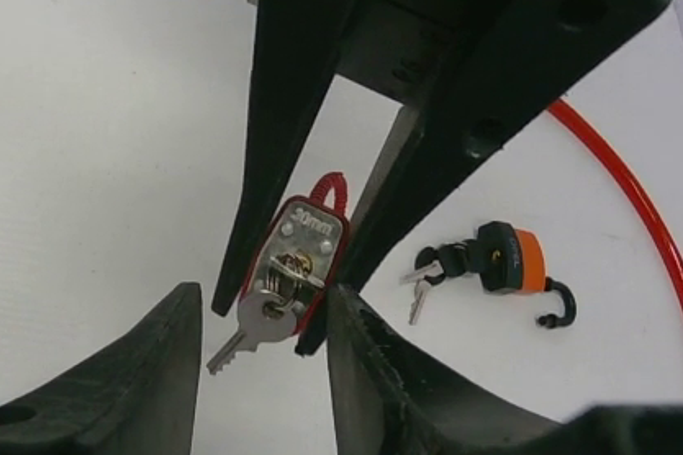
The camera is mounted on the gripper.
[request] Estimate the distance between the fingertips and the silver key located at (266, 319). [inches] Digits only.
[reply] 0.2
